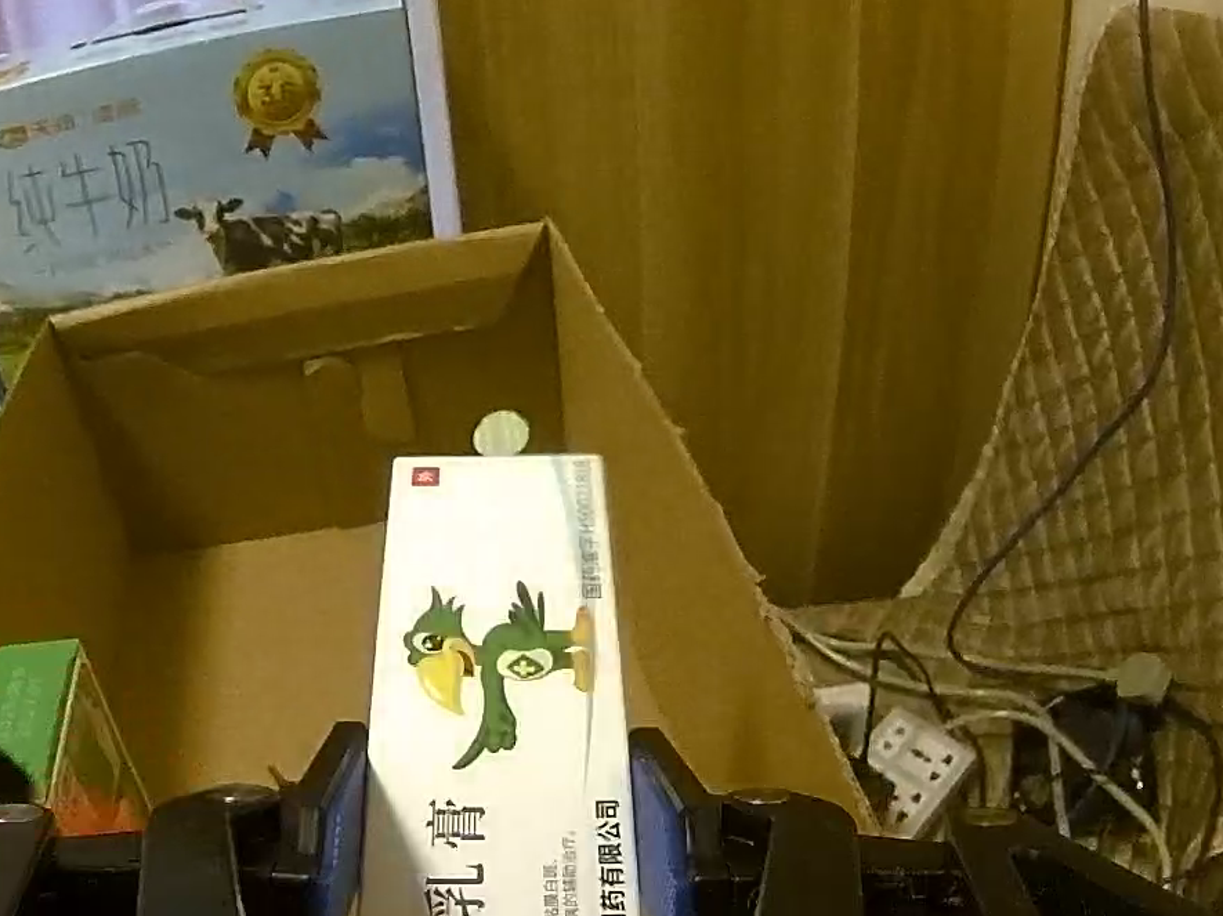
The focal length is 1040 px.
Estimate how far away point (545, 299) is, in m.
0.417
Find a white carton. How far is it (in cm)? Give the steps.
Location: (502, 840)
Opposite edges: (369, 746), (625, 746)
Size in the image = 625 - 369 = 256 px
True size ≈ 3.4 cm
Distance from the camera = focal length · true size / size in the image = 1040 · 3.4 / 256 = 13.8 cm
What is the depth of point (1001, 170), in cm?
74.8
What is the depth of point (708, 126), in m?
0.691
